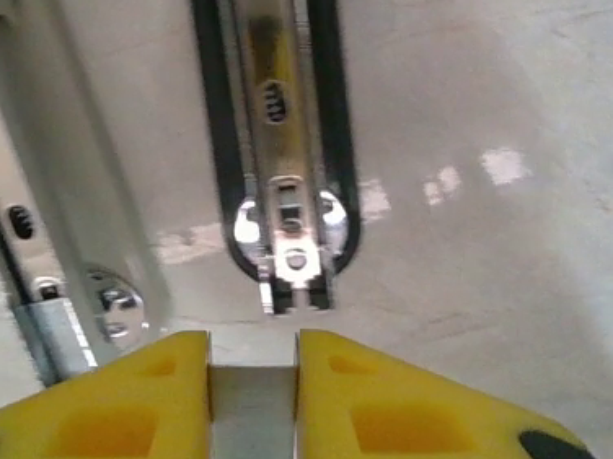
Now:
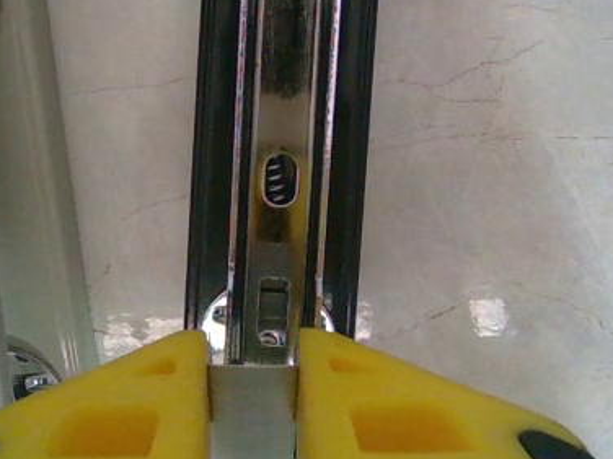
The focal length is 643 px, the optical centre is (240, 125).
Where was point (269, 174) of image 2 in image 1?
[266, 99]
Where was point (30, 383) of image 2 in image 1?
[108, 295]
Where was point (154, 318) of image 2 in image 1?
[197, 226]
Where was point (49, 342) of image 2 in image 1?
[118, 261]
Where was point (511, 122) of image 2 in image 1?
[461, 14]
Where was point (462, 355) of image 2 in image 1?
[451, 209]
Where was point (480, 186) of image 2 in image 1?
[443, 71]
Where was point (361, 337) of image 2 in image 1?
[366, 211]
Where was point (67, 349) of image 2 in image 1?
[133, 263]
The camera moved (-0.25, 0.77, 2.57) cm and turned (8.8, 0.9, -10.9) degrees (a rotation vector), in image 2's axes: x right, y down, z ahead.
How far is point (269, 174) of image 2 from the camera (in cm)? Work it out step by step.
Same point in image 1: (266, 99)
Lens distortion: small
Without the rotation = (266, 99) rotated by (-8.8, -0.9, 10.9) degrees = (251, 202)
Disparity in y = 202 − 174 = 28 px
Pixels from centre = 202 − 125 = 77 px
Depth = (focal length × move down − pixels from centre × move ahead) ÷ disparity = (643 × 0.77 − 77 × 2.57) ÷ 28 = (495.11 − 197.89) ÷ 28 = 297.22 ÷ 28 = 10.6 cm
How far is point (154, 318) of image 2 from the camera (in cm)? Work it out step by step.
Same point in image 1: (197, 226)
Lens distortion: small
Without the rotation = (197, 226) rotated by (-8.8, -0.9, 10.9) degrees = (157, 319)
Disparity in x = 157 − 154 = 3 px, too small to triangulate
Depth ≈ 14.5 cm
